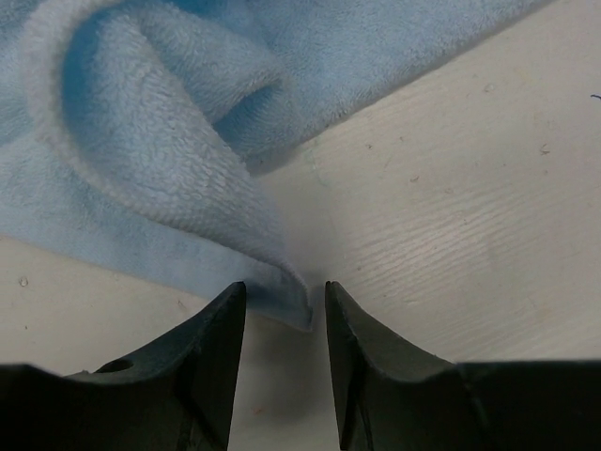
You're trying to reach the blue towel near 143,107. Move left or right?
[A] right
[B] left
B
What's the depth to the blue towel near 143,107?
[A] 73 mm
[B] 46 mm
A
